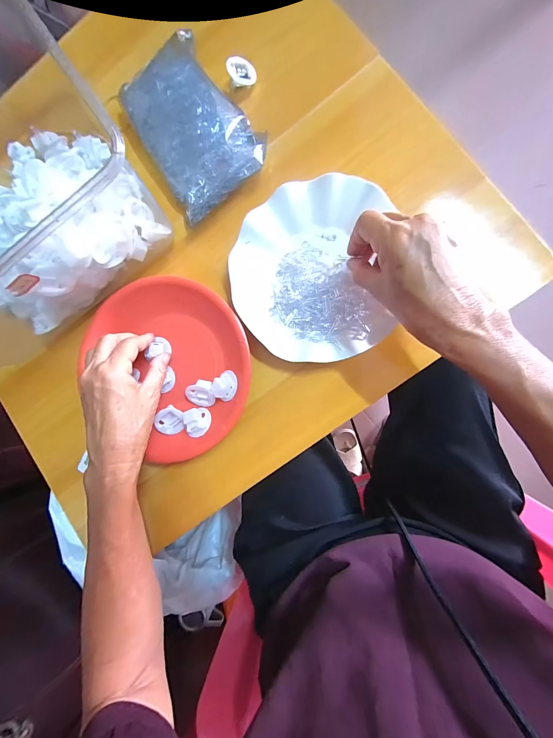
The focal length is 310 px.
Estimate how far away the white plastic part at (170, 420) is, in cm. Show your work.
Edge pixels: (153, 421), (184, 421)
Actual size ≈ 3.3 cm
Size in pixels = 184 − 153 = 31 px
Depth = focal length × actual size ÷ size in pixels = 310 × 3.3 ÷ 31 = 33.0 cm
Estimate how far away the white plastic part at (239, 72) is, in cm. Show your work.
Edge pixels: (240, 56), (240, 88)
Actual size ≈ 3.6 cm
Size in pixels = 88 − 56 = 32 px
Depth = focal length × actual size ÷ size in pixels = 310 × 3.6 ÷ 32 = 34.9 cm
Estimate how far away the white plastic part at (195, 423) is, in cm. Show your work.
Edge pixels: (196, 408), (196, 438)
Actual size ≈ 3.3 cm
Size in pixels = 438 − 408 = 30 px
Depth = focal length × actual size ÷ size in pixels = 310 × 3.3 ÷ 30 = 34.1 cm
